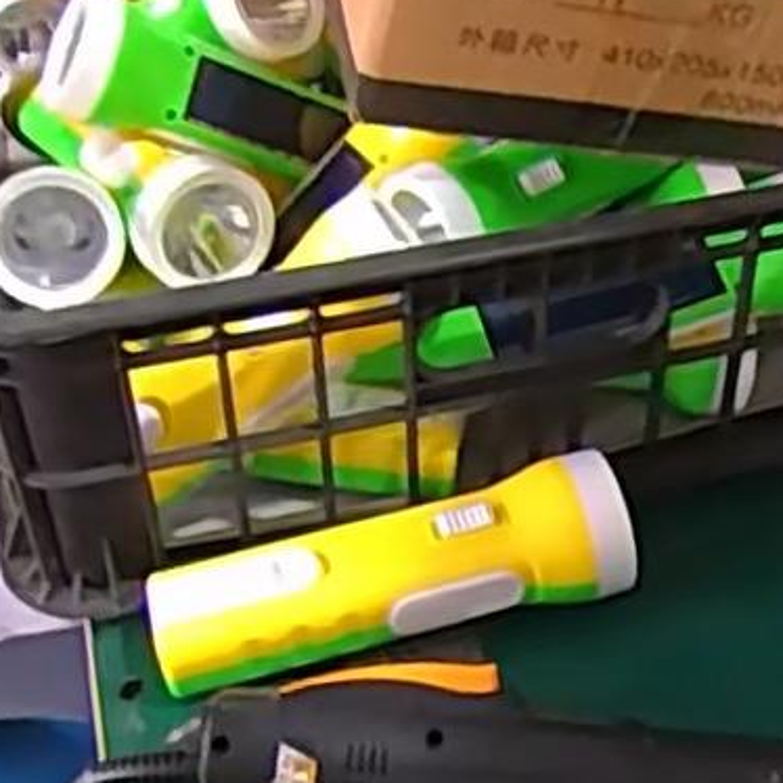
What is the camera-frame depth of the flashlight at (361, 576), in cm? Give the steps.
Edges: (150, 636), (631, 516)
True span across the view ≈ 17.7 cm
Span in pixels = √((631 - 150)² + (636 - 516)²) = 496 px
Focal length ≈ 1390 px
Depth = focal length · true span / span in pixels = 1390 · 17.7 / 496 = 49.6 cm
